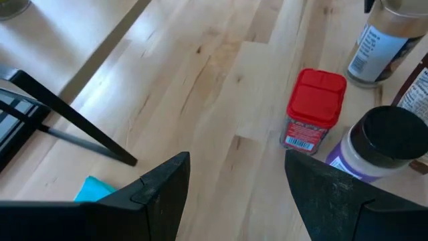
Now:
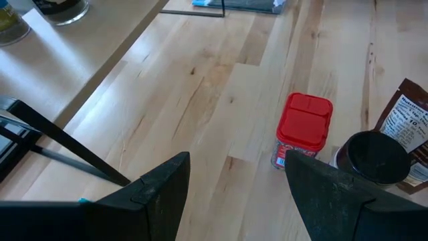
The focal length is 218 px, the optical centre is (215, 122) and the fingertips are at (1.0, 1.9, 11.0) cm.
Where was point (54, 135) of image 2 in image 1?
[59, 109]
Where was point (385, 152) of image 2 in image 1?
[404, 127]
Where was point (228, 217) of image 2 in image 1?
[235, 196]
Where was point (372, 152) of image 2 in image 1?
[390, 127]
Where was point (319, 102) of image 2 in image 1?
[332, 78]
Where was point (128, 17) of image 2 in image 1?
out of view
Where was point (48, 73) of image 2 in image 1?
[49, 48]
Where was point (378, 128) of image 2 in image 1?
[395, 104]
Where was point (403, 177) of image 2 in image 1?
[422, 153]
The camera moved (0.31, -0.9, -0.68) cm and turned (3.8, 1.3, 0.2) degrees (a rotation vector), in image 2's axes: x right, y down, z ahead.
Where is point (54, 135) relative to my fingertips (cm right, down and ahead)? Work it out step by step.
Match in image 1: (59, 109)
Lens distortion: small
Corrected for the turn = (59, 109) rotated by (-3.8, -1.3, -0.2) degrees = (52, 124)
Parallax in y = 124 - 135 = -11 px
Pixels from centre = 124 - 122 = 2 px
Depth = (focal length * move down - pixels from centre * move ahead) / parallax = (218 * (-0.9) - 2 * (-0.68)) / (-11) = (-196.2 - (-1.36)) / (-11) = -194.84 / (-11) = 17.7 cm
Right of the camera ≈ -13.3 cm
Down from the camera ≈ 1.1 cm
Offset = (right, down, depth) - fingertips = (-13.3, 1.1, 17.7) - (1.0, 1.9, 11.0) = (-14.3, -0.8, 6.7) cm
Would the fingertips close on that exact spot? no
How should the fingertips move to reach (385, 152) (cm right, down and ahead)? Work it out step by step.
Match in image 1: (404, 127)
Lens distortion: small
Corrected for the turn = (404, 127) rotated by (-3.8, -1.3, -0.2) degrees = (396, 141)
Parallax in x = 396 - 385 = 11 px
Pixels from centre = 396 - 215 = 181 px
Depth = (focal length * move right - pixels from centre * move ahead) / parallax = (218 * 0.31 - 181 * (-0.68)) / 11 = (67.58 - (-123.08)) / 11 = 190.66 / 11 = 17.3 cm
Right of the camera ≈ 13.7 cm
Down from the camera ≈ 2.4 cm
Offset = (right, down, depth) - fingertips = (13.7, 2.4, 17.3) - (1.0, 1.9, 11.0) = (12.7, 0.5, 6.3) cm
Would the fingertips close on that exact spot? no
